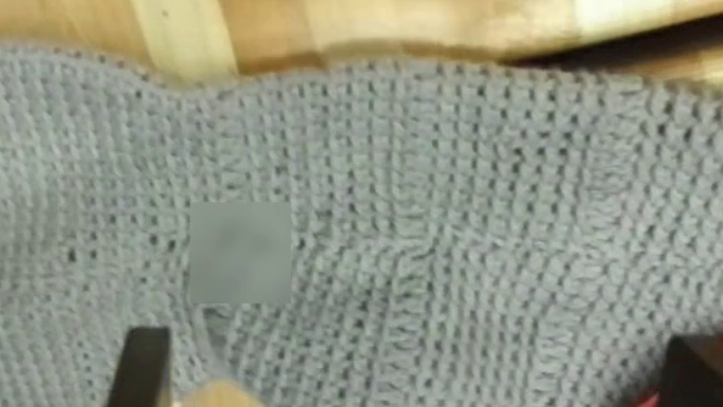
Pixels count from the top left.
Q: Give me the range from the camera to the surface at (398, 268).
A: 11.8 inches
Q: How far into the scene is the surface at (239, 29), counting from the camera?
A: 11.4 inches
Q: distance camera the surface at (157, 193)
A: 11.8 inches
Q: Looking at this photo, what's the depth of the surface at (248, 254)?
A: 11.9 inches
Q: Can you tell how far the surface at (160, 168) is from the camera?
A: 11.7 inches
